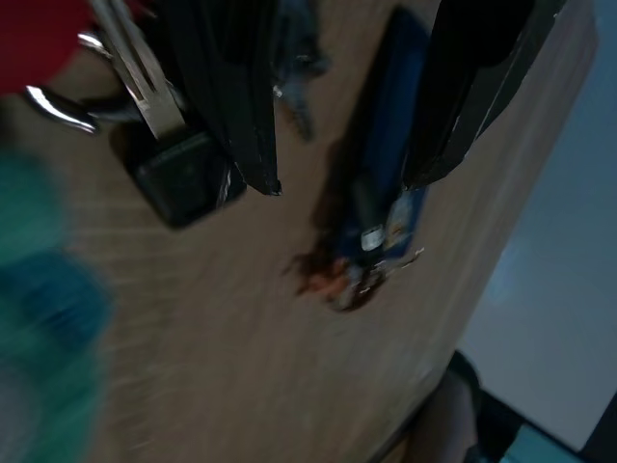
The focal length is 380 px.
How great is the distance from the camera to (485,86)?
0.068 metres

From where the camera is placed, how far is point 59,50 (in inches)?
2.81

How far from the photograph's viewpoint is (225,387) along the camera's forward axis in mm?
165

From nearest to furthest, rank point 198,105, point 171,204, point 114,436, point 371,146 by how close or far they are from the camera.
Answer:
point 198,105 < point 171,204 < point 114,436 < point 371,146

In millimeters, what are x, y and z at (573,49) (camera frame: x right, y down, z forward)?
(210, -149, 314)

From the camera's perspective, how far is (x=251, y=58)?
0.065m

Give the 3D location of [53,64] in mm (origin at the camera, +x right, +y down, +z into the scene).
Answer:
(-48, -32, 72)

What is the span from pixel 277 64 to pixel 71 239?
0.072 meters

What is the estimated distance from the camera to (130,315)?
0.382 feet

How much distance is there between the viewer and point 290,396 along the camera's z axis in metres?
0.209

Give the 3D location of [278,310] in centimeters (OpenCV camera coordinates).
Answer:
(-1.5, 3.3, 16.9)

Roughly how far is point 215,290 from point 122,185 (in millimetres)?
53

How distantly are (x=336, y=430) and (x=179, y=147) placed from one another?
0.832ft

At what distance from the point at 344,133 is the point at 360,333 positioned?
13.4 cm

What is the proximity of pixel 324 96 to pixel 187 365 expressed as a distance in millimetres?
109

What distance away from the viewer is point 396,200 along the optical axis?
16.7 cm

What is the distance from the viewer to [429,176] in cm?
9.3

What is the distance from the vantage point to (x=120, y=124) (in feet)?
0.299

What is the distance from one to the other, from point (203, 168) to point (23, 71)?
0.142 feet

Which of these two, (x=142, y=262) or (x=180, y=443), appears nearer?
(x=142, y=262)

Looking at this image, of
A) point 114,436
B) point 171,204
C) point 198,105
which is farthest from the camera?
point 114,436

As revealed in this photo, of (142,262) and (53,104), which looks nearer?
(53,104)
